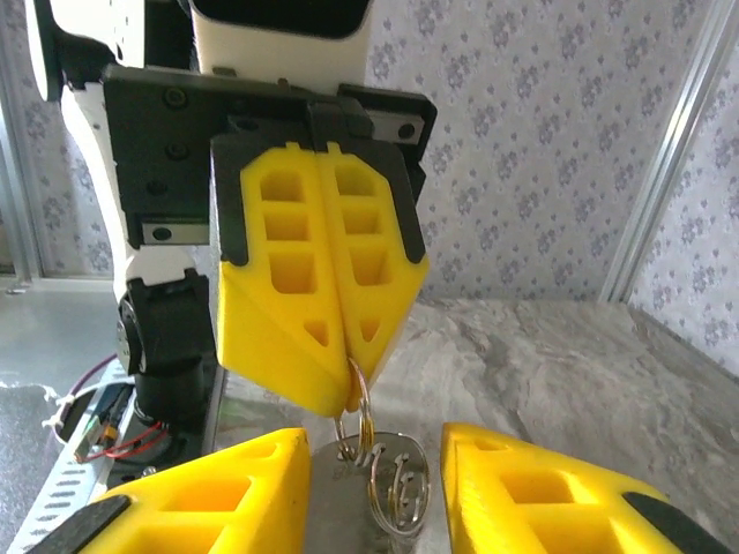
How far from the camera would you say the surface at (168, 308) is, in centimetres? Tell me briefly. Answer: The estimated depth of the surface at (168, 308) from the camera is 38.4 cm.
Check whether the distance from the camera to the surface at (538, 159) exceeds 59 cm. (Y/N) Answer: Y
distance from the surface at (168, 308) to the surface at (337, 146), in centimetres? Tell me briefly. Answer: The 3D distance between the surface at (168, 308) and the surface at (337, 146) comes to 31.6 cm.
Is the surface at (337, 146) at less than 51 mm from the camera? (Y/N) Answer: N
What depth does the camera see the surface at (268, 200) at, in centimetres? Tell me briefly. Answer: Measured from the camera, the surface at (268, 200) is 11.4 cm away.
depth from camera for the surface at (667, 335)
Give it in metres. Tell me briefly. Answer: The surface at (667, 335) sits 0.752 m from the camera.
